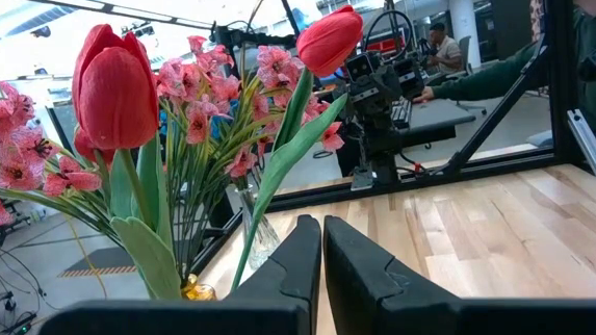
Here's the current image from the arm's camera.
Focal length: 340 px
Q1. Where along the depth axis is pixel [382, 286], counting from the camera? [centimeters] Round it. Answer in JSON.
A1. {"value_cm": 6}

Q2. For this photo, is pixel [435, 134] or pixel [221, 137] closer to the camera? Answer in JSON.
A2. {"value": "pixel [221, 137]"}

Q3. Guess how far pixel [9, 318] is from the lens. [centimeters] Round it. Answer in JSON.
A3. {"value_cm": 241}

